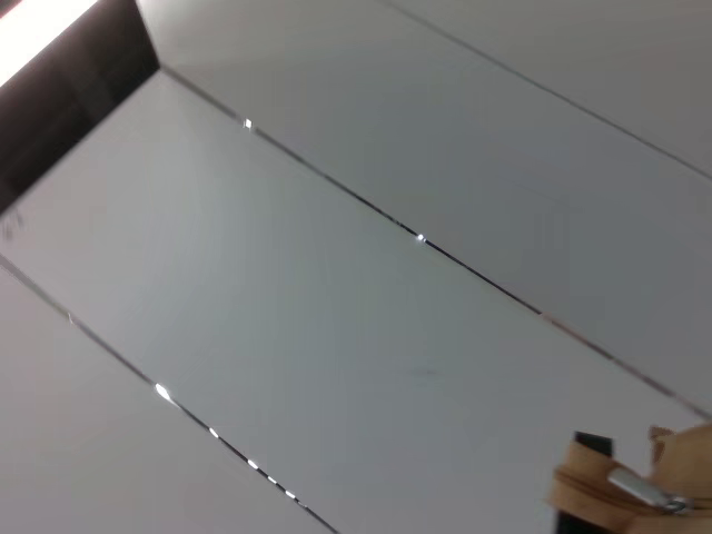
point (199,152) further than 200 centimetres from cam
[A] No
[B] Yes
[A]
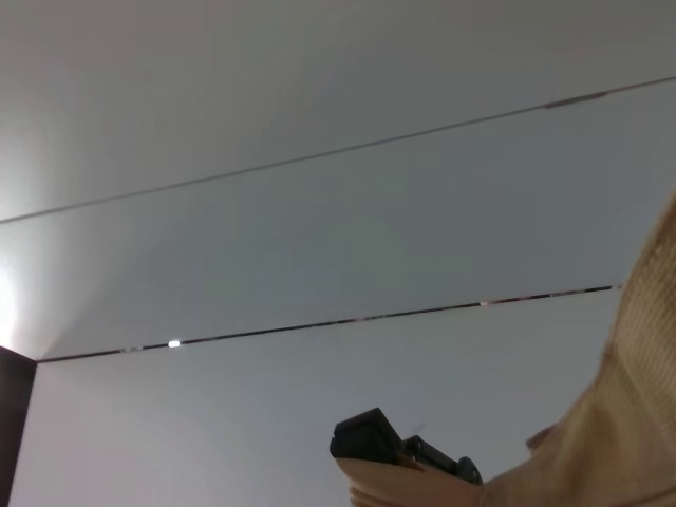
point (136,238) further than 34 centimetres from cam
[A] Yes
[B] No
[A]
